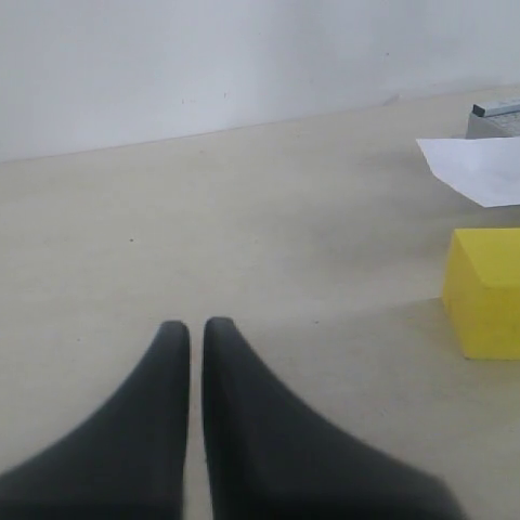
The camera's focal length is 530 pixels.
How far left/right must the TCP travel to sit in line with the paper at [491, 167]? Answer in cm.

About 25.0 centimeters right.

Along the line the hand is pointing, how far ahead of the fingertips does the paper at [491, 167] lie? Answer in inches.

Still 13.8 inches.

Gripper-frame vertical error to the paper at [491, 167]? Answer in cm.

Move the gripper 3.4 centimeters down.

